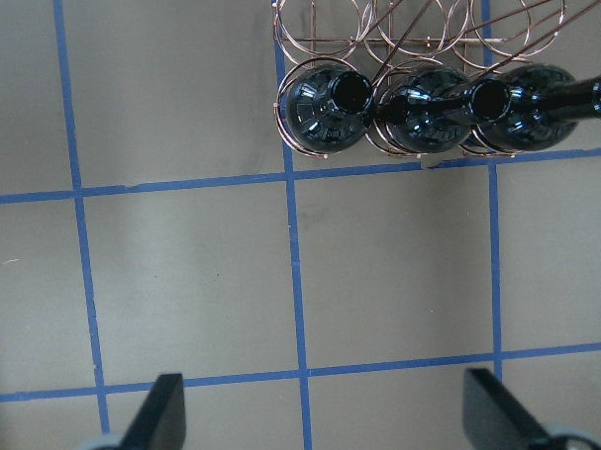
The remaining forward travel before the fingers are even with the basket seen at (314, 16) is 0.37 m.
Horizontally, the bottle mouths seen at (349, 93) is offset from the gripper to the right.
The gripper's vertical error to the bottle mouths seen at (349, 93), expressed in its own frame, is 0.13 m up.
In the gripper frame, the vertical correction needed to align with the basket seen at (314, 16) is 0.24 m up.
